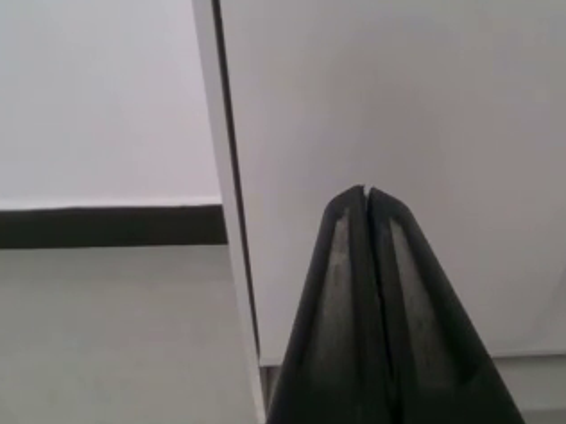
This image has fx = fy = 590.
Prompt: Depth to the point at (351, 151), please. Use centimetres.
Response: 38.0 centimetres

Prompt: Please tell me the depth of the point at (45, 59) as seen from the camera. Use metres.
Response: 0.682 metres

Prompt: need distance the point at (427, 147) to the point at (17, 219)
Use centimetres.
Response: 66.9 centimetres

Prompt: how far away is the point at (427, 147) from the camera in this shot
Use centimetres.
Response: 38.0 centimetres

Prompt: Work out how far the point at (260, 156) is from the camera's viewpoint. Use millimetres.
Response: 381 millimetres

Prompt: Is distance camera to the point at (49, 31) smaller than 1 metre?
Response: yes

